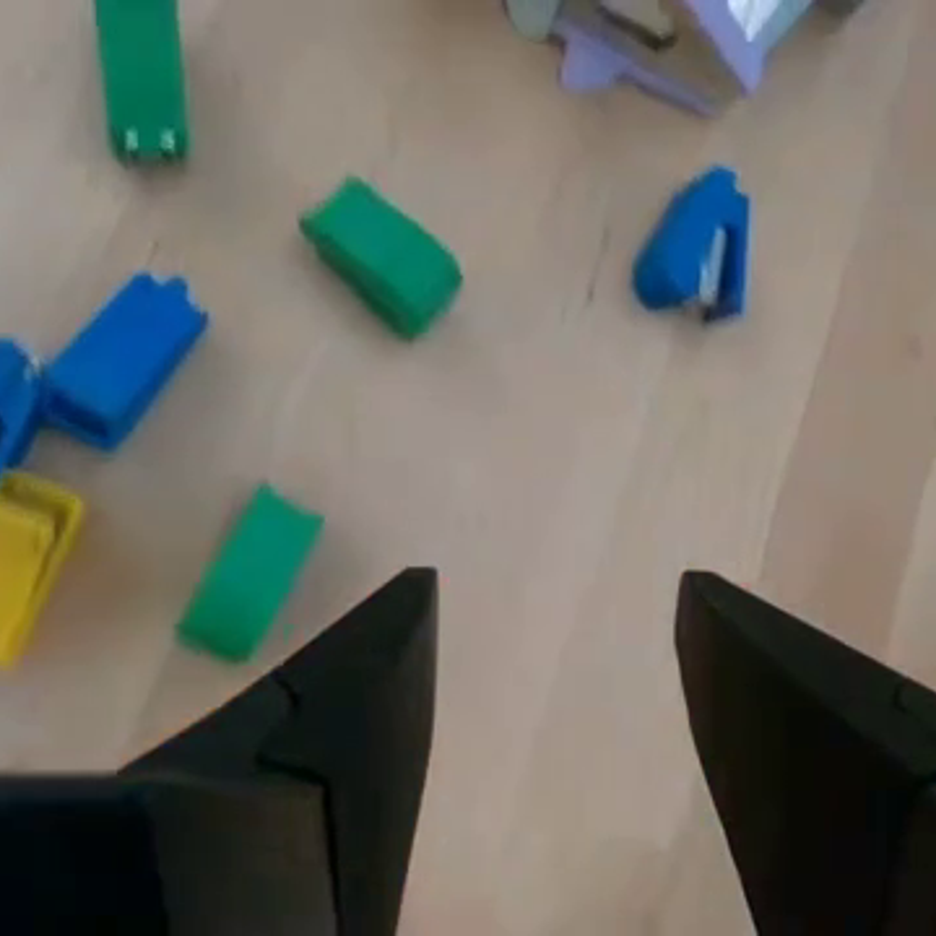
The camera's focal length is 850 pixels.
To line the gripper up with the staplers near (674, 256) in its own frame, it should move 4 cm to the right and 3 cm up.
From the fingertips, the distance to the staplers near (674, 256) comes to 14 cm.
